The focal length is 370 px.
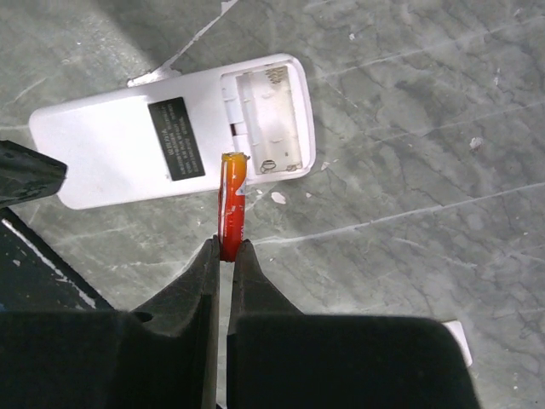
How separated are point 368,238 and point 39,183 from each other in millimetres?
157

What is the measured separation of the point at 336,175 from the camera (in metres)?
0.186

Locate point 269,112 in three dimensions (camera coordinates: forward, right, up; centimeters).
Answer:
(16.3, -0.2, 4.0)

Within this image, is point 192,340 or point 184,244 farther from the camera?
point 184,244

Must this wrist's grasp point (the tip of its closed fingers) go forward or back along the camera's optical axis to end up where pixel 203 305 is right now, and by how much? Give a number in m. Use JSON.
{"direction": "back", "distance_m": 0.066}

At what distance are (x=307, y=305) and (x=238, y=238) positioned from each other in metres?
0.096

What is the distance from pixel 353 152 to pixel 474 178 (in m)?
0.058

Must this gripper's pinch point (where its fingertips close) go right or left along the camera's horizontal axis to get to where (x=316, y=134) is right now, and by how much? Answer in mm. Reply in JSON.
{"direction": "right", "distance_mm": 38}

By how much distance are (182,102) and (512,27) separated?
139mm

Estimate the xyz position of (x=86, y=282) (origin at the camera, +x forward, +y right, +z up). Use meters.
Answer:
(0.228, -0.120, -0.050)

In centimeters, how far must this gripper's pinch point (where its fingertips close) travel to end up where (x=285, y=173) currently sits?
4.5

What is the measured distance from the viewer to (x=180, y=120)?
16.1cm

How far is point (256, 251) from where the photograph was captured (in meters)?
0.208

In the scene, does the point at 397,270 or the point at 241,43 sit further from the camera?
the point at 397,270

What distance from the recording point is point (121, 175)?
0.175 meters

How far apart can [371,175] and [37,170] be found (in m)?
0.145

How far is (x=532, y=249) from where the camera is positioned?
196 mm

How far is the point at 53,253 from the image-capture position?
220 mm

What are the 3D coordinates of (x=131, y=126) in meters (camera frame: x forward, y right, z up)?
(0.164, -0.065, 0.036)

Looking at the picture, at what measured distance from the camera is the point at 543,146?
0.571ft

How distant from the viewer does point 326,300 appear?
0.218 m

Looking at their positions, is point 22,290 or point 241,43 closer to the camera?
point 241,43

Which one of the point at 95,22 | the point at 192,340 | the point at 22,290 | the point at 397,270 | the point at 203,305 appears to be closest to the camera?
the point at 192,340

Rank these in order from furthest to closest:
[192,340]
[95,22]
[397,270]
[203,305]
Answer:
[397,270]
[95,22]
[203,305]
[192,340]

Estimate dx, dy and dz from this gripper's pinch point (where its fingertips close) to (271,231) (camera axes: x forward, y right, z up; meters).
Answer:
(0.053, 0.016, 0.003)

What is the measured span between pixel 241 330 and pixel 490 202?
0.189 m

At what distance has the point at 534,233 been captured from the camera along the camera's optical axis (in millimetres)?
192
